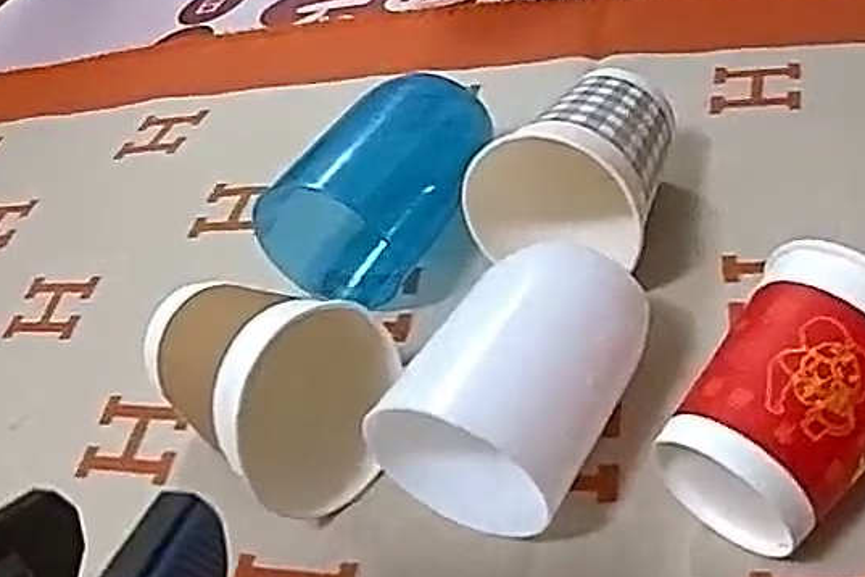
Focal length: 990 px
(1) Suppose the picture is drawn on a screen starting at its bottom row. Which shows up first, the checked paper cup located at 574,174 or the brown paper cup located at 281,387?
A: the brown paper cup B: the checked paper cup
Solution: A
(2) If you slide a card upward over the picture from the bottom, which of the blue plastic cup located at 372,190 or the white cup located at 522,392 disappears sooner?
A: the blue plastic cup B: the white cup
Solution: B
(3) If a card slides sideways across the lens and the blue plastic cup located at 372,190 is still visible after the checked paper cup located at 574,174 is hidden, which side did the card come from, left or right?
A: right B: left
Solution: A
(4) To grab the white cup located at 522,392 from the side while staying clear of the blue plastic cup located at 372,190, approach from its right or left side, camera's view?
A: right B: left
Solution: A
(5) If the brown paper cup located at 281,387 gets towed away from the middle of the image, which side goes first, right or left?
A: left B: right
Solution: A
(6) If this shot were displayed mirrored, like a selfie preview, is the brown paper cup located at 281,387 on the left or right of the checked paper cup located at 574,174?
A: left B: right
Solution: B
